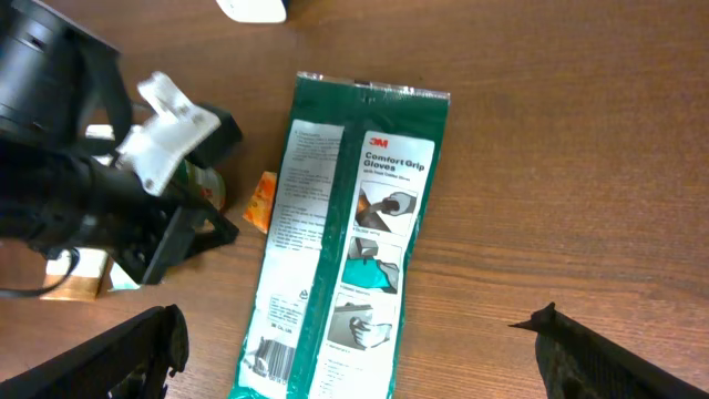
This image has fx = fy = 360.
camera depth of pixel (65, 289):
0.369 meters
farther from lens, pixel (511, 136) or pixel (593, 259):
Pixel (511, 136)
distance camera to pixel (337, 68):
0.386 meters
more distant: pixel (509, 162) or pixel (45, 135):
Pixel (509, 162)
pixel (686, 299) camera depth:
0.246 meters
Euclidean distance pixel (337, 68) to pixel (45, 135):
0.270 meters
